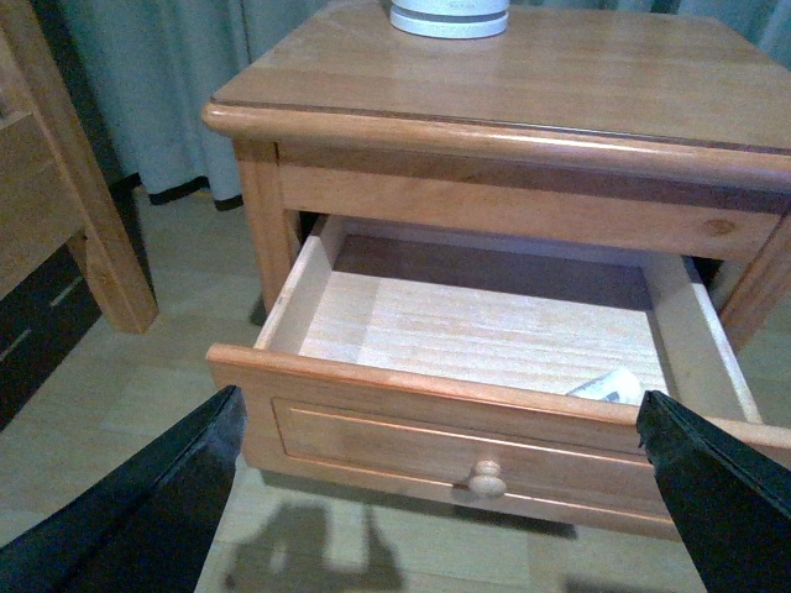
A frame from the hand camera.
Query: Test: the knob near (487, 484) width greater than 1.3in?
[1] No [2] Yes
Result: 1
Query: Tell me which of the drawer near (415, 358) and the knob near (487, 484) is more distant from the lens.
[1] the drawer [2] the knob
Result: 1
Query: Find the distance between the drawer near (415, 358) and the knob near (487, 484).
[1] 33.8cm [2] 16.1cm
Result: 2
